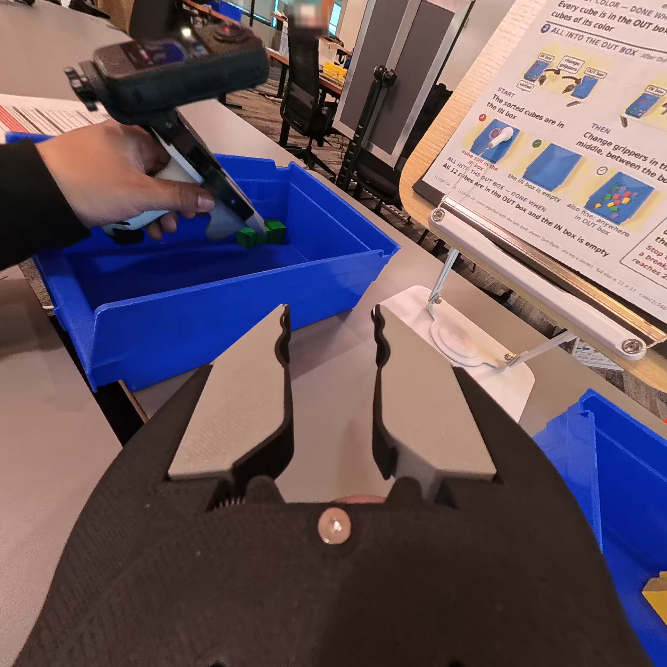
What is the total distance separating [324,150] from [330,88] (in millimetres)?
1469

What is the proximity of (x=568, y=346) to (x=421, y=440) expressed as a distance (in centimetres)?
287.0

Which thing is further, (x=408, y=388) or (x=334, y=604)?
(x=408, y=388)

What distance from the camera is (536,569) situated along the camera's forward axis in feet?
0.148

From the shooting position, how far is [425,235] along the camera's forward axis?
2103 millimetres

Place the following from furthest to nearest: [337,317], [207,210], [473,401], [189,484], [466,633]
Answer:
[337,317] → [207,210] → [473,401] → [189,484] → [466,633]

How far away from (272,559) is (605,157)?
0.345 meters

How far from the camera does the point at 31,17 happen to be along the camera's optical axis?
2.593ft

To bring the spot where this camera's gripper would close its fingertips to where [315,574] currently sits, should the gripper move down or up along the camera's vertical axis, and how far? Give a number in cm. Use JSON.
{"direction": "down", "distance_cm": 5.2}

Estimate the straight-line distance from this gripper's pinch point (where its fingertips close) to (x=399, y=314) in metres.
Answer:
0.272

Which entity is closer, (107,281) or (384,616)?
(384,616)

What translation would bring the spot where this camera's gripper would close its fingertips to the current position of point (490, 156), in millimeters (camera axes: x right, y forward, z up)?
(151, 116, 156)

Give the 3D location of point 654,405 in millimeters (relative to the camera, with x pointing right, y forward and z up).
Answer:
(2415, 2105, -545)

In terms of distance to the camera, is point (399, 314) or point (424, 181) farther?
point (399, 314)

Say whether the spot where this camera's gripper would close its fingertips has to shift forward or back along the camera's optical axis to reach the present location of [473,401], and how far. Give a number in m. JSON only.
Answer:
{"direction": "back", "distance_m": 0.072}

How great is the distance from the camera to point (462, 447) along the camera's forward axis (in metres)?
0.067

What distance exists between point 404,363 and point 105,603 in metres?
0.083

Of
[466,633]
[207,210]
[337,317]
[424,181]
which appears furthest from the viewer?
[337,317]

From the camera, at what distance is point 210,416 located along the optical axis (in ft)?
0.245

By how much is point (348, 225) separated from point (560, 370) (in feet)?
1.353

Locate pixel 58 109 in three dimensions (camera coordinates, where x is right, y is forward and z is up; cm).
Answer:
(-47.0, 47.9, 38.2)

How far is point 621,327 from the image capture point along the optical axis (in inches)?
8.60

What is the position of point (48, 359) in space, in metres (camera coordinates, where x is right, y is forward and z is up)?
(-0.216, 0.213, -0.020)

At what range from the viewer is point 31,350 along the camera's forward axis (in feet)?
0.697

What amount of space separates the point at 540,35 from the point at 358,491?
0.421 m

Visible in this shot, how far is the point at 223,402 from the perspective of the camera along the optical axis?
0.258 feet

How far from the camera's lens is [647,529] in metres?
0.256
